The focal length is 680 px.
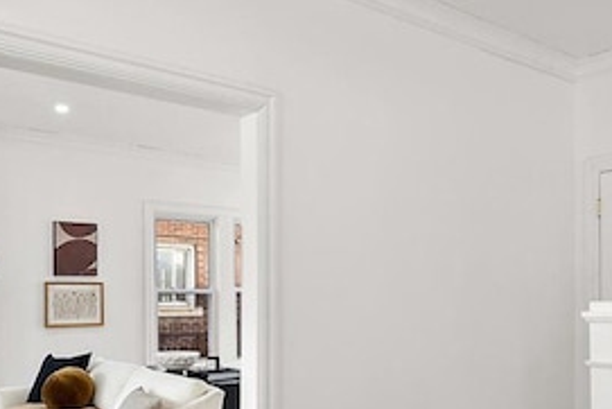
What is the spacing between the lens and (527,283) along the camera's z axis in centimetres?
377

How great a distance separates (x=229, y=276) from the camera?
7.30 meters

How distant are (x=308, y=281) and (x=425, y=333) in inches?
30.3

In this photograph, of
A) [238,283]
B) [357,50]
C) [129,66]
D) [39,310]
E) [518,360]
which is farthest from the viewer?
[238,283]

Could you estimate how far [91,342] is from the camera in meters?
6.31

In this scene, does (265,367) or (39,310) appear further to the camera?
(39,310)

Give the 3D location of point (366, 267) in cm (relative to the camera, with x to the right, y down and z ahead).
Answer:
(28, 29, 301)

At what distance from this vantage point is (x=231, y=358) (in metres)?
7.21

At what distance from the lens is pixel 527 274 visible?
12.4 ft

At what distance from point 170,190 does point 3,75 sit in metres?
2.50

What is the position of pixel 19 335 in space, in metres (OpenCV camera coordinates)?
(-2.51, 1.17, 5.95)

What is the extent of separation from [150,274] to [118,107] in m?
1.93

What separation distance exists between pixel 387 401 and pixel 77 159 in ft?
14.5

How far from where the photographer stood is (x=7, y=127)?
604 cm

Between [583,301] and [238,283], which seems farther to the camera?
[238,283]

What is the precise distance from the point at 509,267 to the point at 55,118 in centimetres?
393

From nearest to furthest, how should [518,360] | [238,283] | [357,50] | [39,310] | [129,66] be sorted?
[129,66]
[357,50]
[518,360]
[39,310]
[238,283]

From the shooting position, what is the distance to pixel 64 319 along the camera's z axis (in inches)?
243

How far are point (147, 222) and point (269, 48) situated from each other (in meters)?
4.29

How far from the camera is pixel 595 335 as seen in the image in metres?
2.36

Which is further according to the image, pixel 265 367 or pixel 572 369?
pixel 572 369

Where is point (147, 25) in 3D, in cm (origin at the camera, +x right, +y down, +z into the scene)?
(-55, -61, 248)

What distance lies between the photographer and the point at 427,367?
3.20 metres
